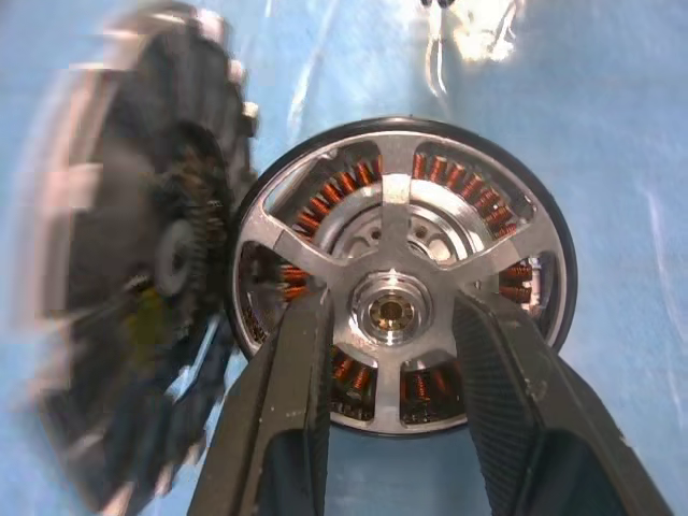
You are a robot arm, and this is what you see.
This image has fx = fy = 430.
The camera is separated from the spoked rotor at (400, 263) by 96 mm.
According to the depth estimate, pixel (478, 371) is 79 mm from the camera.
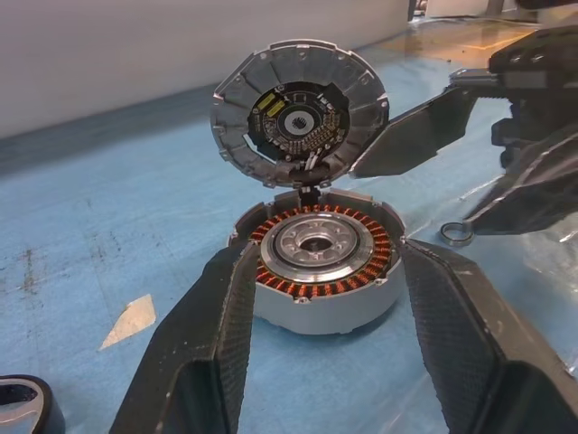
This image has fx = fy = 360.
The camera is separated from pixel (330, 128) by 186 mm.
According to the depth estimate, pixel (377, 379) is 154 mm from the camera.
